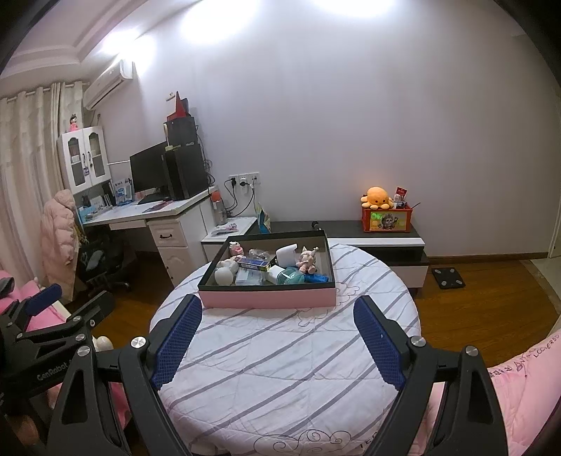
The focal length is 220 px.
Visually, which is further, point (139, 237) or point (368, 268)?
point (139, 237)

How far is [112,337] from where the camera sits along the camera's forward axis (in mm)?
1169

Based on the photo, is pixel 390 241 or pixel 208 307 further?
pixel 390 241

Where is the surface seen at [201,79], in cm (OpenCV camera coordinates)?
(-58.3, -126.3, 126.7)

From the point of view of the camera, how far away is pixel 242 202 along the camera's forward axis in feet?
5.440

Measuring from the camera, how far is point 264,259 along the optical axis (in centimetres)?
57.2

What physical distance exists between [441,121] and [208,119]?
1738 millimetres

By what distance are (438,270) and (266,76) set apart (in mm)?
1951

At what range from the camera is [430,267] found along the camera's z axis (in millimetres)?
1426

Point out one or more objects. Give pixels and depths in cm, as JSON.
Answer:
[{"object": "striped white quilt", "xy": [281, 354], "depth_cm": 31.6}, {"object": "teal bottle", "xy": [291, 277], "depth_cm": 42.9}]

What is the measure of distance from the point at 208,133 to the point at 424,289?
198.2 cm

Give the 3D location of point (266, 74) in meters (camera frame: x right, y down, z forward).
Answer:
(-0.065, -1.158, 1.176)

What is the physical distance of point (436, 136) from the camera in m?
1.067

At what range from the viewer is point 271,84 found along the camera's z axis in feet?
3.958

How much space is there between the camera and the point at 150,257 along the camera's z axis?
227.3 cm

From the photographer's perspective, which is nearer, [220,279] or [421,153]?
[220,279]

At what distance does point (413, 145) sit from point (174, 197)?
5.625 ft

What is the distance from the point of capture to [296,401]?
0.236 metres
